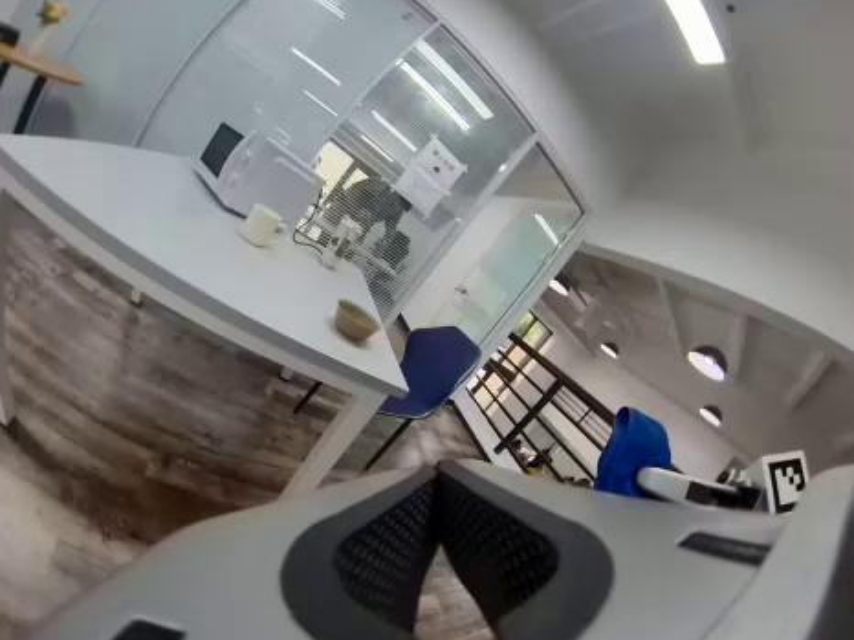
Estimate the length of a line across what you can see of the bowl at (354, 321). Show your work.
Real size: about 9.2 cm
Edges: (336, 311), (372, 335)
Size in the image = sqrt((372 - 336)^2 + (335 - 311)^2) = 43 px
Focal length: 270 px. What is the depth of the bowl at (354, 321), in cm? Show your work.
Depth = focal length * real size / size in the image = 270 * 9.2 / 43 = 57.8 cm
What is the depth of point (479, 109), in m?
1.612
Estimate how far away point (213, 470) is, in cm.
75.7
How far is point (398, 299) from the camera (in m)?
2.085
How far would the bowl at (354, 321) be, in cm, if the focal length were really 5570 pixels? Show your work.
Depth = focal length * real size / size in the image = 5570 * 9.2 / 43 = 1191.7 cm
